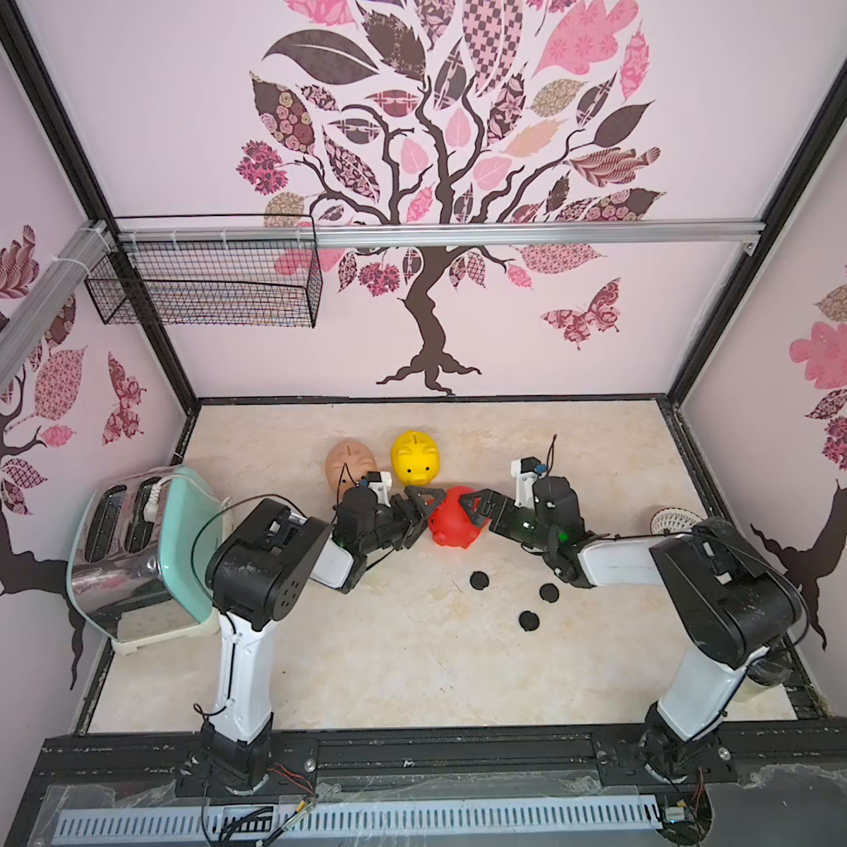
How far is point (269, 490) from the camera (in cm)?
106.7
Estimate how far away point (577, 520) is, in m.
0.772
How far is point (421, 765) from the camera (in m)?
0.761
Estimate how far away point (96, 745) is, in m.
0.777
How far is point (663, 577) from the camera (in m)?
0.541
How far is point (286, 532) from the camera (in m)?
0.629
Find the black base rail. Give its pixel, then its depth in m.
(553, 763), 0.764 m
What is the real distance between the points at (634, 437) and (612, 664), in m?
0.531
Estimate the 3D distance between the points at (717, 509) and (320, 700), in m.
0.881
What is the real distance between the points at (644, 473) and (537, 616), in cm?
42.0
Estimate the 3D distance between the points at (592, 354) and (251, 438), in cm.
81.4
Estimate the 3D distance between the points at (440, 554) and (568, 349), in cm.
57.5
